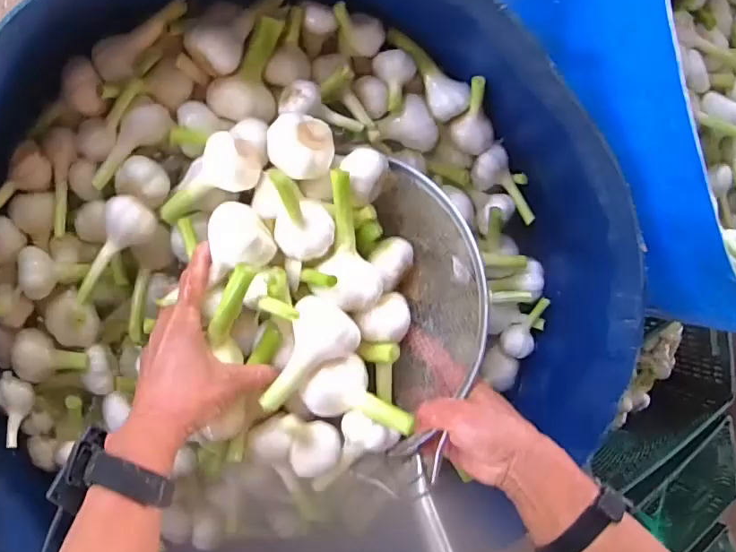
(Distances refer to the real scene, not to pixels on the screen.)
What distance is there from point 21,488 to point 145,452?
8.25 inches

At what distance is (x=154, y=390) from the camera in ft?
1.15

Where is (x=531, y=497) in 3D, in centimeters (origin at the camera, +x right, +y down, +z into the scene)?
(12.2, 16.5, 37.2)

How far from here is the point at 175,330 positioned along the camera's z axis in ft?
1.24

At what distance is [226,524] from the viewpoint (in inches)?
20.14

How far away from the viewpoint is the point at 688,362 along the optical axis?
1.18m

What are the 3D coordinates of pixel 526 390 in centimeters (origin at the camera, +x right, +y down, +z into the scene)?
(18.2, 13.2, 60.3)

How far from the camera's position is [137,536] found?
0.963 ft

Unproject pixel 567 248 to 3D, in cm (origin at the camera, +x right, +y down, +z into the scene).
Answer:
(20.8, -2.5, 54.9)

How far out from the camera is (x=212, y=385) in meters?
0.37

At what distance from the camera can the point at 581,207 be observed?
0.50 m

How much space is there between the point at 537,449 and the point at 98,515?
0.30 m

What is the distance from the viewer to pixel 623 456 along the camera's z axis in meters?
1.00

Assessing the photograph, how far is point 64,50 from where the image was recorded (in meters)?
0.40
